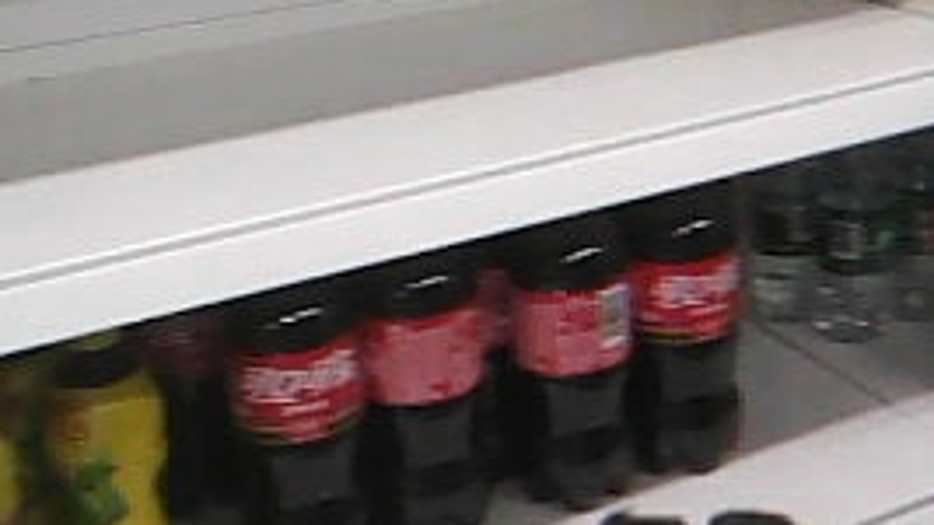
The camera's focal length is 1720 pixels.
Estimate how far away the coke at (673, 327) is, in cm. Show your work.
Real size ≈ 7.0 cm
Opposite edges: (636, 328), (738, 326)
Size in the image = √((738 - 636)² + (328 - 326)²) = 102 px
Depth = focal length · real size / size in the image = 1720 · 7.0 / 102 = 118.0 cm
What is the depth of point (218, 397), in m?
1.06
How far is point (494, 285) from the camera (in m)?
1.09
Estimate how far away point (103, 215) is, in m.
0.85
